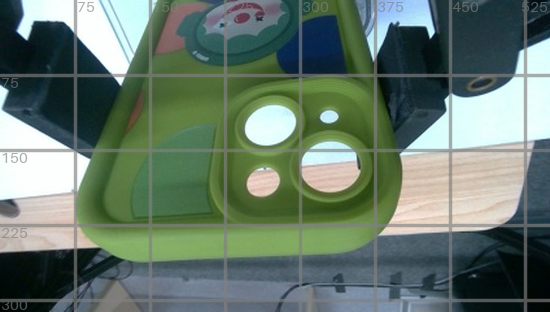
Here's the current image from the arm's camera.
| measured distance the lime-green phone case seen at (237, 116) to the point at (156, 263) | 172.6 cm. |
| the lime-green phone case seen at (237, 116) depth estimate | 7.3 cm. |
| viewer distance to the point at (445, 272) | 129.1 cm. |
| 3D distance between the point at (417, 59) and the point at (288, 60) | 3.4 cm. |
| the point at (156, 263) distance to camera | 155.4 cm. |
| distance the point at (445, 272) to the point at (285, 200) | 155.3 cm. |
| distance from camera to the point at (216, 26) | 9.1 cm. |
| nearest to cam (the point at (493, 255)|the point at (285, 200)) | The point at (285, 200). |
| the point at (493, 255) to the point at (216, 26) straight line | 149.9 cm. |
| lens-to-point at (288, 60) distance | 8.1 cm. |
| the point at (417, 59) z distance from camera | 7.1 cm. |
